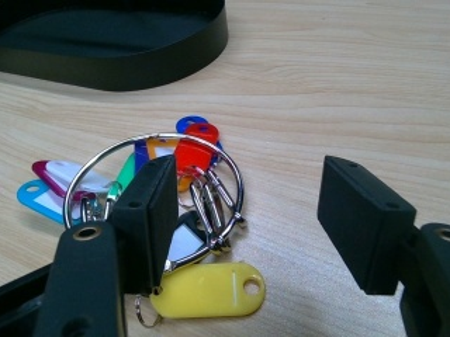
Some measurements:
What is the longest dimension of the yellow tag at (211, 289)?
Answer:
around 4 centimeters
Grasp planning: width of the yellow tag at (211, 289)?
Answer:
around 2 centimeters
